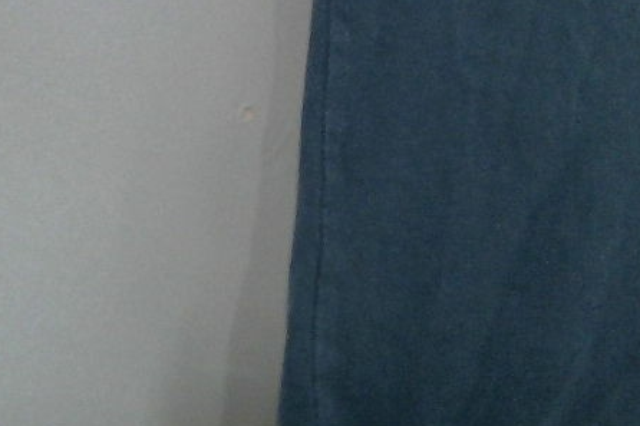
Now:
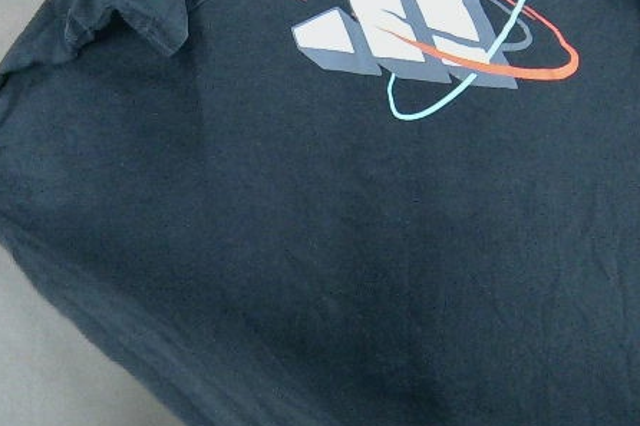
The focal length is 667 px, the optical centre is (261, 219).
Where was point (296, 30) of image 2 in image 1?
out of view
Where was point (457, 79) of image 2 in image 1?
out of view
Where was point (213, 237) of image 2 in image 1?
out of view
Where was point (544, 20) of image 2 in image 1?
out of view
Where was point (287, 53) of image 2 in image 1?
out of view
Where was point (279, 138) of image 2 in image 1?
out of view
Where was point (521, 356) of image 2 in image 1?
out of view
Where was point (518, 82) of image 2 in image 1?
out of view
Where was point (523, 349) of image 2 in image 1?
out of view
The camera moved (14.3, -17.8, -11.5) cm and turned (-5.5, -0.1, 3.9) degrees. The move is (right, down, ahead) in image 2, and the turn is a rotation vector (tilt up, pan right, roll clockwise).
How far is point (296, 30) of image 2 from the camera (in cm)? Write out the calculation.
Match in image 1: out of view, so can't triangulate
Estimated depth ~ 38.0 cm
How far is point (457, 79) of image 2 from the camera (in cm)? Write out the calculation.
Match in image 1: out of view, so can't triangulate
Estimated depth ~ 40.3 cm
